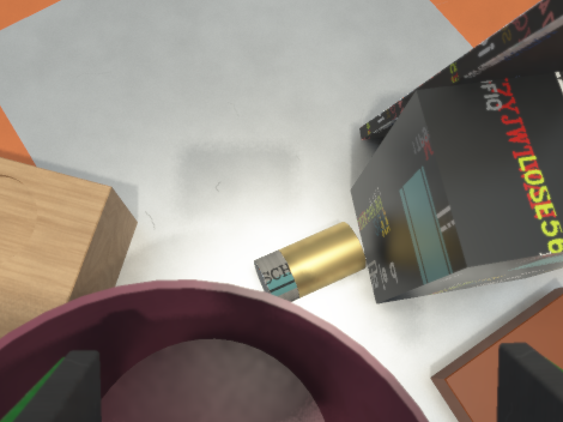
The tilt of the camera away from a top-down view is 16 degrees.
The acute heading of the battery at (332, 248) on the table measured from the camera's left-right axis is 24 degrees.
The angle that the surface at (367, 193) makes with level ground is 90 degrees.
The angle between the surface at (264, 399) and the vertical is 90 degrees.
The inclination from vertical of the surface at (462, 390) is 89 degrees.
